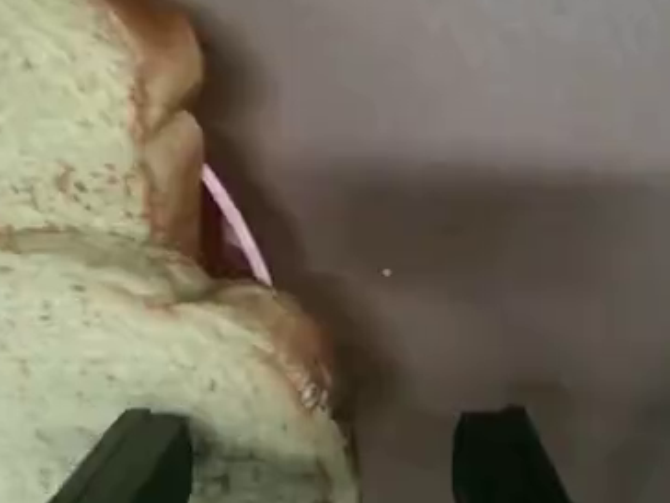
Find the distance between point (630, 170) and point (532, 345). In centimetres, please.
about 5.4 centimetres
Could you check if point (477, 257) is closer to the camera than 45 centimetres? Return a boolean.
true
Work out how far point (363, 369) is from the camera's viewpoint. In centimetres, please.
about 20.8 centimetres
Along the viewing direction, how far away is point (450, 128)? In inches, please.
about 7.4 inches
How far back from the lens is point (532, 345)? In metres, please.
about 0.194 metres
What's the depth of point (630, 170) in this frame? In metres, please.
about 0.178 metres
